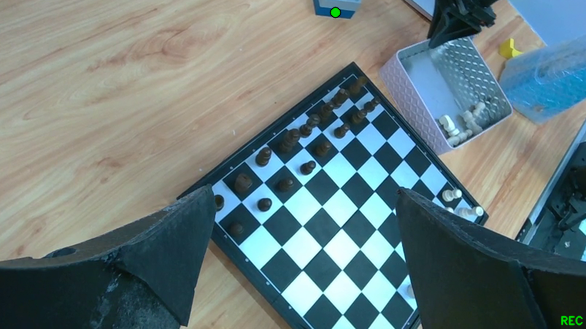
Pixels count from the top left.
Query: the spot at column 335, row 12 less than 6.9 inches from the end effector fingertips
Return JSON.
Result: {"estimate": false}
